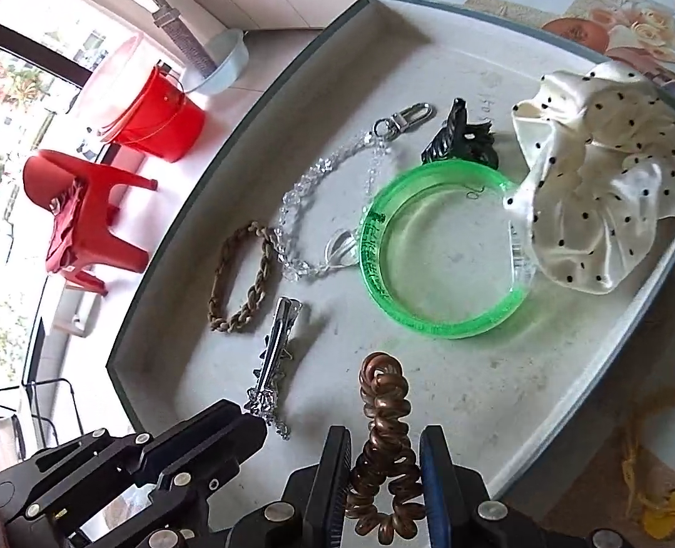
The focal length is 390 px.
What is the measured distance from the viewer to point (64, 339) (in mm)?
1511

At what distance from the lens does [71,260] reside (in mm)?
1089

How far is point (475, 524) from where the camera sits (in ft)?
0.205

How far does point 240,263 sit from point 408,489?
154 mm

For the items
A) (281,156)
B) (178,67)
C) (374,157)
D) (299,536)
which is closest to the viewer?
(299,536)

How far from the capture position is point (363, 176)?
191mm

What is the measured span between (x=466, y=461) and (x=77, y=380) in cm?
180.7

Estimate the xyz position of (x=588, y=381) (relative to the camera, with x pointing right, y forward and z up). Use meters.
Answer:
(0.083, 0.105, -0.033)

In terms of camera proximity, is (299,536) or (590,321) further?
(590,321)

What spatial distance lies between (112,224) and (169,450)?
1708mm

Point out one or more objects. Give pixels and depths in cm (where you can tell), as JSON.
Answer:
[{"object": "brown coil hair tie", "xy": [384, 454]}, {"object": "silver hair clip", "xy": [278, 348], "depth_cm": 18.4}, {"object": "shallow grey tray", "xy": [518, 395], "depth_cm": 13.4}, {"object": "yellow tie", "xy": [669, 460]}, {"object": "braided tan hair tie", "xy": [243, 279]}, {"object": "dotted white scrunchie", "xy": [606, 185], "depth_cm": 11.1}]

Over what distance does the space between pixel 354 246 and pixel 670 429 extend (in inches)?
6.39

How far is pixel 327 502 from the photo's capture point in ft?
0.243

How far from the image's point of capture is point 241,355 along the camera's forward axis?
201 millimetres

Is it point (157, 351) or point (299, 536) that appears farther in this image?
point (157, 351)

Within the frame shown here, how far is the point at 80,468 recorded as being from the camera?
0.121 metres

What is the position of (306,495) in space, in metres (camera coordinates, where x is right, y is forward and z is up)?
(-0.008, 0.079, -0.051)

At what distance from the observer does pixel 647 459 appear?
0.101 m
